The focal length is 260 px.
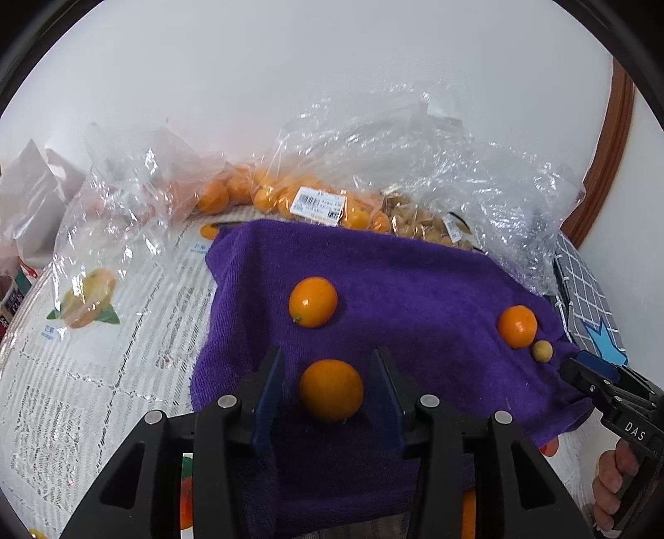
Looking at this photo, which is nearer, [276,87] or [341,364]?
[341,364]

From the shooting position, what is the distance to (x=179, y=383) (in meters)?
0.127

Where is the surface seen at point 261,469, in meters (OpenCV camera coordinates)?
(-0.027, 0.072, 0.080)

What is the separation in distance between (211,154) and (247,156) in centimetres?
6.1

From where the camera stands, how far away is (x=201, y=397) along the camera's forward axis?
0.309ft

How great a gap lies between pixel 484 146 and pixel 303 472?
0.375 meters

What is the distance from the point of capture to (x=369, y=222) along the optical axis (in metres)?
0.283

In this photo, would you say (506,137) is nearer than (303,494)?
No

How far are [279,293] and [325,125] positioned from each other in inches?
9.34

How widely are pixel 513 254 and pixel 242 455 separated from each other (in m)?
0.347

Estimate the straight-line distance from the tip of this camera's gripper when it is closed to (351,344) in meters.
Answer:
0.046

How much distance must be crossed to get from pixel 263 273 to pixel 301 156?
0.182 metres

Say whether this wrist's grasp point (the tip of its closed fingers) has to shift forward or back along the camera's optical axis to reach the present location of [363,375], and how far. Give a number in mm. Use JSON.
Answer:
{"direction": "forward", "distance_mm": 26}

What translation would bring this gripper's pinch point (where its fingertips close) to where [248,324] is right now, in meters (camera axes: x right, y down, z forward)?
(-0.047, -0.012, 0.016)

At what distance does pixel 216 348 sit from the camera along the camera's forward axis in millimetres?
115

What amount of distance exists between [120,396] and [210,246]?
15.7cm

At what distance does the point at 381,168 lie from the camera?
0.995 feet

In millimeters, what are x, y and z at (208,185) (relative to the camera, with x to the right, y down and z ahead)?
(-132, -111, 243)

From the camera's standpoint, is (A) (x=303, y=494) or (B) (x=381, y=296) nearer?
(A) (x=303, y=494)

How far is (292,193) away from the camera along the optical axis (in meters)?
0.283

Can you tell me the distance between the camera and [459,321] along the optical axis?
212 mm

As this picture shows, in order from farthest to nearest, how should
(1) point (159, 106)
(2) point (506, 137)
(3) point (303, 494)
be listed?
1. (2) point (506, 137)
2. (1) point (159, 106)
3. (3) point (303, 494)

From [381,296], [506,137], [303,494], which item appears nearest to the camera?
[303,494]

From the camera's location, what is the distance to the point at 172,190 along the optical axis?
20.2cm

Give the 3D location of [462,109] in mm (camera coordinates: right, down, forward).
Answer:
(208, -277, 284)

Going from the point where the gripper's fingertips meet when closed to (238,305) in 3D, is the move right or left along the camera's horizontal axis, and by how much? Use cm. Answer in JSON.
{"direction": "left", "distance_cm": 5.3}

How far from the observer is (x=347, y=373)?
124 mm
